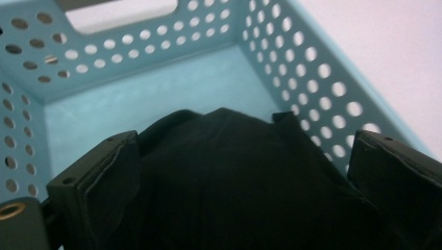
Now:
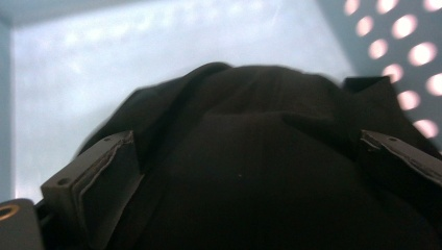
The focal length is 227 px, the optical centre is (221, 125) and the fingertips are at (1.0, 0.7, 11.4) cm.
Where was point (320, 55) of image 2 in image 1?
[256, 99]
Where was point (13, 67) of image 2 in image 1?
[47, 131]
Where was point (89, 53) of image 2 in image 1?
[99, 115]
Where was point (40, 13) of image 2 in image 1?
[64, 93]
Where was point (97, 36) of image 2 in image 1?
[103, 103]
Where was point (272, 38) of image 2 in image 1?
[223, 91]
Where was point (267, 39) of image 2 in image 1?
[220, 92]
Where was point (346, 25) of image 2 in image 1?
[268, 80]
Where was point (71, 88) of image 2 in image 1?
[89, 141]
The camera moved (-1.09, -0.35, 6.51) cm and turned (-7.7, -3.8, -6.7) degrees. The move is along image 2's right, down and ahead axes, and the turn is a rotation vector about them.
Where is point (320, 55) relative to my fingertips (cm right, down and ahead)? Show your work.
Same point in image 1: (256, 99)
Lens distortion: small
Without the rotation = (256, 99) rotated by (7.7, 3.8, 6.7) degrees = (277, 72)
Shift in x = 277 - 320 = -43 px
Pixels from centre = 277 - 221 = 56 px
Depth = (focal length * move right - pixels from centre * move ahead) / shift = (227 * (-1.09) - 56 * 6.51) / (-43) = (-247.43 - 364.56) / (-43) = -611.99 / (-43) = 14.2 cm
Right of the camera = (x - centre x) * depth / focal length = (320 - 221) * 14.2 / 227 = 6.2 cm
Down from the camera = (y - centre y) * depth / focal length = (55 - 125) * 14.2 / 227 = -4.4 cm
Offset = (right, down, depth) - fingertips = (6.2, -4.4, 14.2) - (1.0, 0.7, 11.4) = (5.2, -5.1, 2.8) cm
Between the fingers? no
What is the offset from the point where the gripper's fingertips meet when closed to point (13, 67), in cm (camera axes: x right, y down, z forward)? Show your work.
Same point in image 1: (47, 131)
Lens distortion: small
Without the rotation = (47, 131) rotated by (7.7, 3.8, 6.7) degrees = (70, 82)
Shift in x = 70 - 13 = 57 px
Pixels from centre = 70 - 221 = -151 px
Depth = (focal length * move right - pixels from centre * move ahead) / shift = (227 * (-1.09) - (-151) * 6.51) / 57 = (-247.43 - (-983.01)) / 57 = 735.58 / 57 = 12.9 cm
Right of the camera = (x - centre x) * depth / focal length = (13 - 221) * 12.9 / 227 = -11.8 cm
Down from the camera = (y - centre y) * depth / focal length = (67 - 125) * 12.9 / 227 = -3.3 cm
Offset = (right, down, depth) - fingertips = (-11.8, -3.3, 12.9) - (1.0, 0.7, 11.4) = (-12.8, -4.0, 1.5) cm
Between the fingers? no
